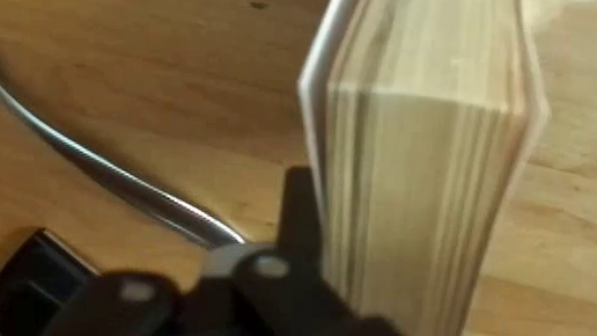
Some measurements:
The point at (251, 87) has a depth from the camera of 33.3 centimeters.
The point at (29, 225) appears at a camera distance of 39.9 centimeters.
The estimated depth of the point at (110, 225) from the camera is 38.9 centimeters.
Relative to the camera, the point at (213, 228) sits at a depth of 37.3 centimeters.
